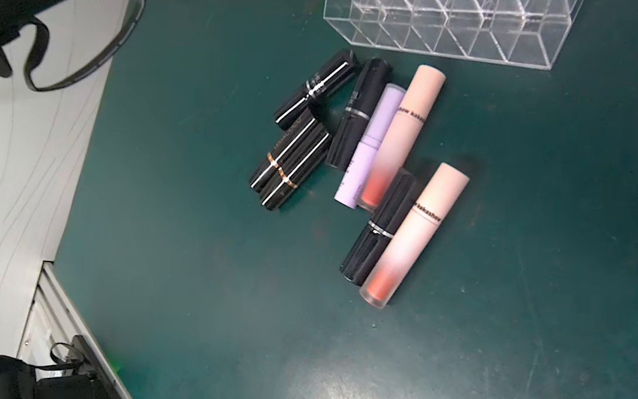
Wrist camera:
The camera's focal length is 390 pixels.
<question>Tell me the distance from the camera to the surface at (x=244, y=158). Measure in inches. Round it. Answer in a sentence.</question>
<answer>The distance from the camera to the surface at (x=244, y=158) is 15 inches.</answer>
<question>Is the surface at (x=511, y=296) nearer the camera than the surface at (x=356, y=115) is? Write 1 for yes and 0 for no.</question>
<answer>1</answer>
<question>Okay, the surface at (x=371, y=264) versus the surface at (x=351, y=45): which one's closer to the camera? Answer in a sentence.</question>
<answer>Checking the surface at (x=371, y=264) against the surface at (x=351, y=45), the one with less depth is the surface at (x=371, y=264).</answer>
